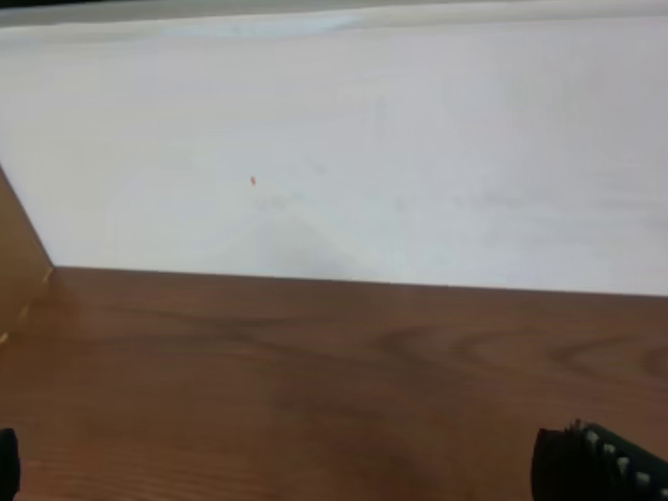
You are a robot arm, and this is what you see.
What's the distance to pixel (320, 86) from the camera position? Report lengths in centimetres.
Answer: 62.5 centimetres
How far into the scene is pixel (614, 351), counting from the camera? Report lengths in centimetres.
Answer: 71.2 centimetres
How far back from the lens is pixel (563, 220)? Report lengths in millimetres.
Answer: 707 millimetres
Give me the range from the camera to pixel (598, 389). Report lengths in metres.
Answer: 0.677 metres
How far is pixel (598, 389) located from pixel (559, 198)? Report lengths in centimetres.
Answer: 21.4 centimetres
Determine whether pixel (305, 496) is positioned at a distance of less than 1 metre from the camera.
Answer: yes
